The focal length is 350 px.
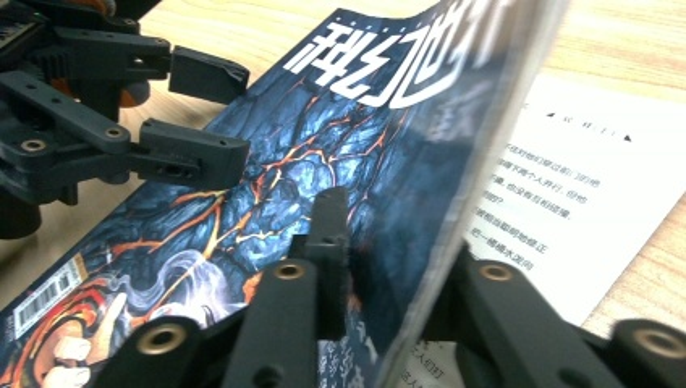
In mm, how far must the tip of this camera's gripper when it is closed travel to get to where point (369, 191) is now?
7

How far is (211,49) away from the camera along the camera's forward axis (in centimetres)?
25.3

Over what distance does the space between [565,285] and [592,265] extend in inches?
0.40

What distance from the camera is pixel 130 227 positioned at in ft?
0.553

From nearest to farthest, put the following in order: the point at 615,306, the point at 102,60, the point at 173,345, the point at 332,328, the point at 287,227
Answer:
the point at 173,345
the point at 332,328
the point at 615,306
the point at 287,227
the point at 102,60

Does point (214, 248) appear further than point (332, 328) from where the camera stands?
Yes

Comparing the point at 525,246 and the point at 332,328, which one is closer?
the point at 332,328

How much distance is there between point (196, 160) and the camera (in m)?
0.138

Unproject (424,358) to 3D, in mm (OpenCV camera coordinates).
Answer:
(22, 43, 92)

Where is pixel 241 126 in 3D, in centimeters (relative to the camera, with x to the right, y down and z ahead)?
(-5.2, -3.5, 18.3)

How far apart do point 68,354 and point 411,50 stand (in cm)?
19.4

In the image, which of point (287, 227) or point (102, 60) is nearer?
point (287, 227)

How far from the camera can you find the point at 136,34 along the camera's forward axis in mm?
184

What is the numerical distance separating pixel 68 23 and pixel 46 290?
0.412ft

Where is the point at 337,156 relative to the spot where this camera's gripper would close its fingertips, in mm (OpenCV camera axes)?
(-11, -22, 36)

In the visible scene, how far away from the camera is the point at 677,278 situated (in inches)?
3.76

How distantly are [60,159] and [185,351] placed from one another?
0.096 m

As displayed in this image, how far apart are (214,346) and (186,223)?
107 millimetres

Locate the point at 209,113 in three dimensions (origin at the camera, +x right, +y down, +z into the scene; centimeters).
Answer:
(-8.1, -4.9, 21.4)

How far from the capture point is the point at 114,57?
0.544ft

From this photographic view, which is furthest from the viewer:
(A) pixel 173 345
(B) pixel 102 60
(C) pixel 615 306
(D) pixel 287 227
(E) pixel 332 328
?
(B) pixel 102 60

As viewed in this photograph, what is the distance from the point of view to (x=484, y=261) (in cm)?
7.5

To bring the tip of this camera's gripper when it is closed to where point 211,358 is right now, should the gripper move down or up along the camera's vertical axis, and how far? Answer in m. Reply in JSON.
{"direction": "down", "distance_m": 0.022}

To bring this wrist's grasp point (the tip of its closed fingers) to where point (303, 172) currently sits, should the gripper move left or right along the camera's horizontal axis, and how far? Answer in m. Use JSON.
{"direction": "left", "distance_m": 0.025}

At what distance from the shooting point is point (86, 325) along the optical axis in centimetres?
14.4

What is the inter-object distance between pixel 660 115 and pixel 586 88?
0.080ft

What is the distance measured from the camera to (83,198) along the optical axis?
21.7cm
